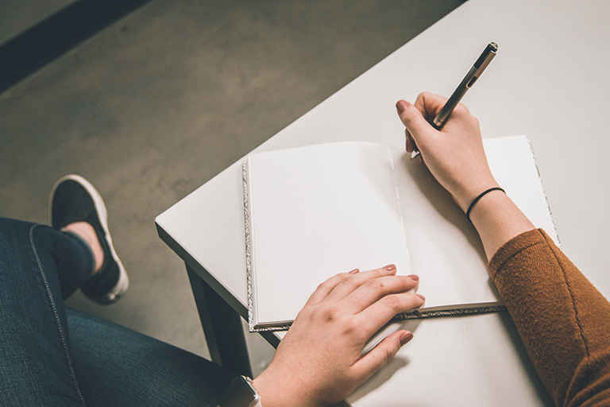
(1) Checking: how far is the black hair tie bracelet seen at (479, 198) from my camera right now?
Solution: Depth: 46.9 cm.
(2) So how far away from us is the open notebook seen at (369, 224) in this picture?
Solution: It's 47.6 cm away.
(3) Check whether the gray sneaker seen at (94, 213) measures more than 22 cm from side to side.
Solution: No.
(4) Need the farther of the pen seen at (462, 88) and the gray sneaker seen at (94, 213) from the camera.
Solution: That would be the gray sneaker.
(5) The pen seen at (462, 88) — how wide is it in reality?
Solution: 0.9 cm wide.
